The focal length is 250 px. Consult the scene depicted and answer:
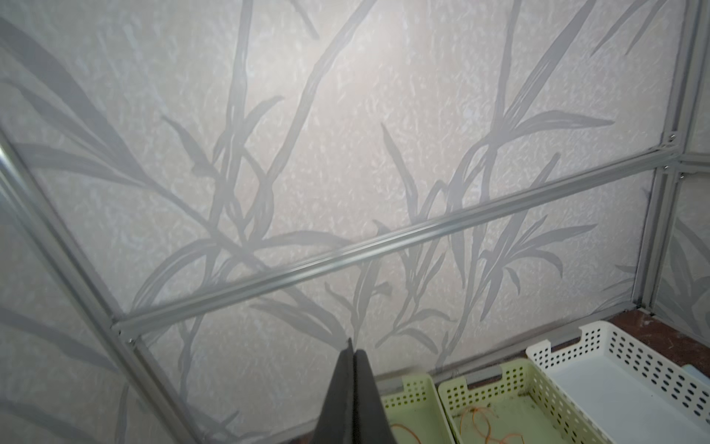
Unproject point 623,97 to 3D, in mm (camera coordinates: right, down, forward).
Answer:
(567, -243, 522)

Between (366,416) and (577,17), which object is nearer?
(366,416)

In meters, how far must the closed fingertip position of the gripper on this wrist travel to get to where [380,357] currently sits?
0.59

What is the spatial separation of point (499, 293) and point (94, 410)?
2.721 ft

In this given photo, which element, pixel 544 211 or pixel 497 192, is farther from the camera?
pixel 544 211

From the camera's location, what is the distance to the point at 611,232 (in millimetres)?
632

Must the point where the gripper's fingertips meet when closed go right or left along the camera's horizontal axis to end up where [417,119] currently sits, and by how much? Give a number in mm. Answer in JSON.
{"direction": "right", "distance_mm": 120}

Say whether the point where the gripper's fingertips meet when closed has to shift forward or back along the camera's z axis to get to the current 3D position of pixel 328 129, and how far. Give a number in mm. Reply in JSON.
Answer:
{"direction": "forward", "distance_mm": 344}

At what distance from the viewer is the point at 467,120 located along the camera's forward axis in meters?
0.48

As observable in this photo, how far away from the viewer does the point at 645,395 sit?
0.49 meters

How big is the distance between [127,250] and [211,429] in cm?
43.7

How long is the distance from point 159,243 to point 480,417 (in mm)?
712

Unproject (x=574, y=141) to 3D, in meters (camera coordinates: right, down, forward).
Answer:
(0.477, -0.160, 0.536)

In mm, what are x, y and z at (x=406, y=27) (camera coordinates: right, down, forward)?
(87, -299, 410)

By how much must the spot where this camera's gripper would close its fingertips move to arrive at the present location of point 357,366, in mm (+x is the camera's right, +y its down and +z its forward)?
(2, -6, -13)

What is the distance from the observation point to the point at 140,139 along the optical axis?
1.278 ft

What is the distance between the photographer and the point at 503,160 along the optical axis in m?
0.52

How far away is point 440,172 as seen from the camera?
503 mm

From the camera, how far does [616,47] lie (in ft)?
1.60

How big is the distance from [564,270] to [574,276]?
0.04 metres

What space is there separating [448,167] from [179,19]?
0.49 meters

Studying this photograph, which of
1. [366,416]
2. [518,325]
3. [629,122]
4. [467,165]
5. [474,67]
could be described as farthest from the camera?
[518,325]

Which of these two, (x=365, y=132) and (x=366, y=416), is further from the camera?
(x=365, y=132)

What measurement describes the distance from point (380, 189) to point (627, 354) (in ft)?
2.05

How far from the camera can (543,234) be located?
0.60 meters

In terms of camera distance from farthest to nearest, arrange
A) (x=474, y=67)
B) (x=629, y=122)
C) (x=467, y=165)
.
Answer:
1. (x=629, y=122)
2. (x=467, y=165)
3. (x=474, y=67)

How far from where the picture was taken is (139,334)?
0.45 m
